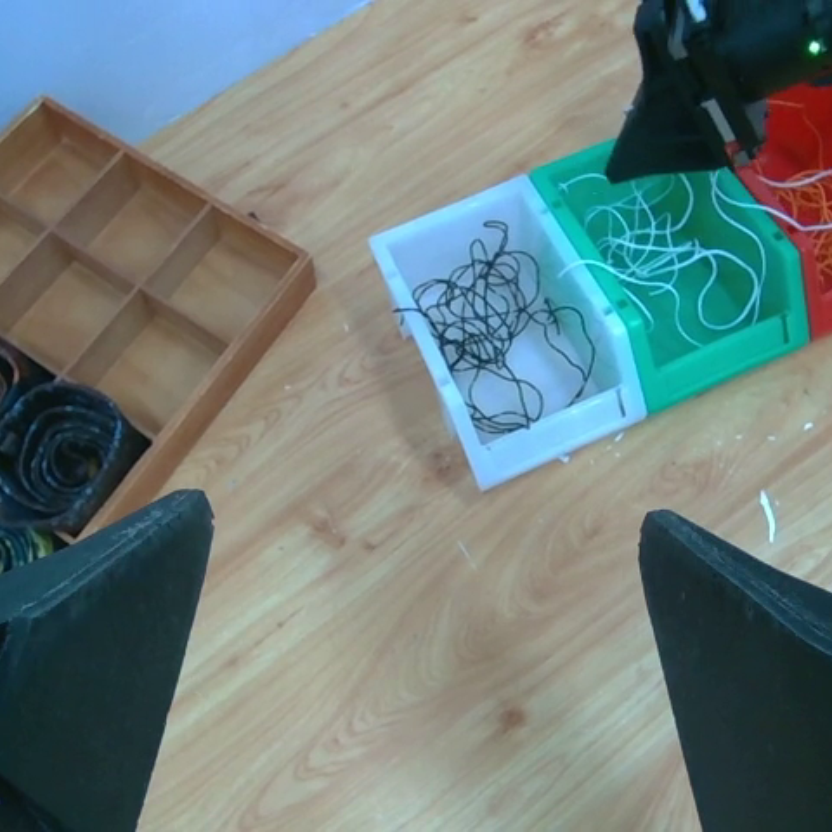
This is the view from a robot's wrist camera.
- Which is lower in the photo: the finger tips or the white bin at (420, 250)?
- the finger tips
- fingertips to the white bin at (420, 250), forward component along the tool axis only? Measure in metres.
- 0.341 metres
